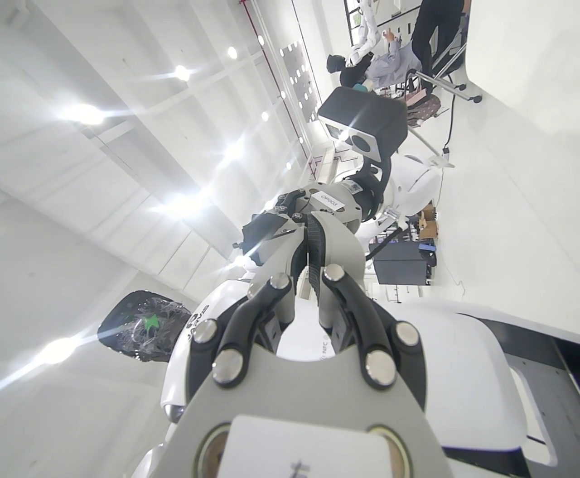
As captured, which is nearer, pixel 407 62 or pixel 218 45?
pixel 407 62

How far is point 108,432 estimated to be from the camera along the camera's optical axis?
2777 millimetres

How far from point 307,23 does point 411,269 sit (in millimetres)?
6673

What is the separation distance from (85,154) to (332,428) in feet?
14.021

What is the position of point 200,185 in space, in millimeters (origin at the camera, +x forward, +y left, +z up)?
(4146, 2199, 784)

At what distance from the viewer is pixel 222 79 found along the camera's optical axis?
4546mm

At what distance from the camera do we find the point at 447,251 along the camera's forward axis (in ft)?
11.772

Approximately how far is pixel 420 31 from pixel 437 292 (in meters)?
4.717

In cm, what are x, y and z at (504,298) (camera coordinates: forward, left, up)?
(184.4, -179.4, -67.9)

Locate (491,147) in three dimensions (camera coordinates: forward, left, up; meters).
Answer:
(1.832, -1.668, 0.690)

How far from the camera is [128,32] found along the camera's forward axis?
3217 millimetres

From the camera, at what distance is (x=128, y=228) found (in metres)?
3.249

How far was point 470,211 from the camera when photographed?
95.47 inches

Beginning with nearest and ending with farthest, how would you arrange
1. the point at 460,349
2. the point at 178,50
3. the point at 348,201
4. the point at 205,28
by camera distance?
the point at 348,201 < the point at 460,349 < the point at 178,50 < the point at 205,28

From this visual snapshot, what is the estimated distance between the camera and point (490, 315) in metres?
0.348

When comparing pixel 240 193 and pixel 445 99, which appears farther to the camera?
pixel 240 193

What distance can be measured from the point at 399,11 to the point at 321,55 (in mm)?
3468

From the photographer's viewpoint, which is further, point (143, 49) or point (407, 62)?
point (143, 49)

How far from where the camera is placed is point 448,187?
127.32 inches

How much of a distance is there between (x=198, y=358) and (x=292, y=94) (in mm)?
7388

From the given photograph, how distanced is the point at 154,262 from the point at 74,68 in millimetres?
2999

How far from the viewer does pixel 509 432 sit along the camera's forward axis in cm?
21.2

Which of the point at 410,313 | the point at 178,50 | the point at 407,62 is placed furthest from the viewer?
the point at 178,50
